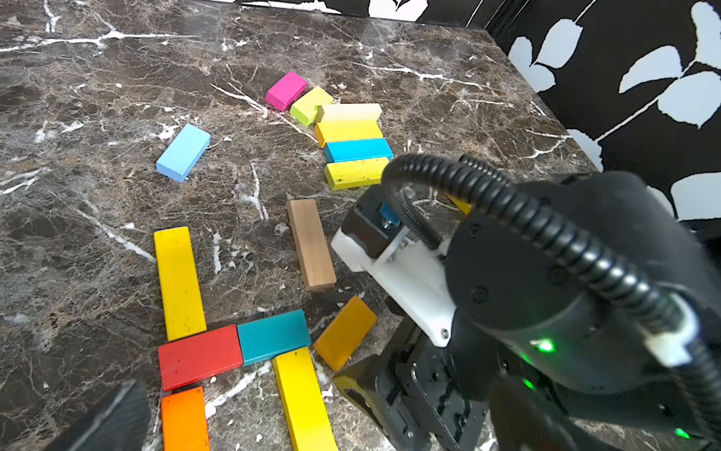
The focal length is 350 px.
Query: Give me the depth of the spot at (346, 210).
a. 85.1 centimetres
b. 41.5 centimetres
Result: b. 41.5 centimetres
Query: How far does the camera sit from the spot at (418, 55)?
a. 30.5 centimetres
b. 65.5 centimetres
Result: b. 65.5 centimetres
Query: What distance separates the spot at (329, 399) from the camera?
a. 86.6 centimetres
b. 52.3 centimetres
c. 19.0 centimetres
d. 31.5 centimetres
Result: d. 31.5 centimetres
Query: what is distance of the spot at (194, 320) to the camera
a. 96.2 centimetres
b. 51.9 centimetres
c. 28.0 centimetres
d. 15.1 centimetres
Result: c. 28.0 centimetres
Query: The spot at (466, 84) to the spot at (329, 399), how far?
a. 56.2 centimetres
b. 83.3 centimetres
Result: a. 56.2 centimetres
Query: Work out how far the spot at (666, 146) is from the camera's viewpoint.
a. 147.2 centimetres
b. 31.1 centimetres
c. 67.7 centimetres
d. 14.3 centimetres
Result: c. 67.7 centimetres
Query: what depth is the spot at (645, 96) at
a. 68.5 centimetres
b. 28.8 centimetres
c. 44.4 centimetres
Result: a. 68.5 centimetres
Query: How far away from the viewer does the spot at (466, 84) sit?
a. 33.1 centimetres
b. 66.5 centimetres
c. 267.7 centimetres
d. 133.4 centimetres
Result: b. 66.5 centimetres
